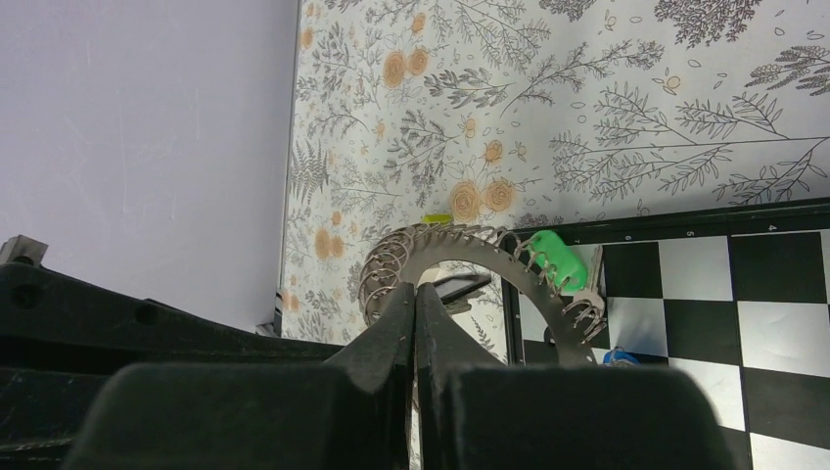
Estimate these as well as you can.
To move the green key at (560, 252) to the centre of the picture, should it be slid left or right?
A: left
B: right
A
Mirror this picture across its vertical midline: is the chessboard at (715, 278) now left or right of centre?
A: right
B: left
B
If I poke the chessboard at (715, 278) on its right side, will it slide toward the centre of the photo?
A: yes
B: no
A
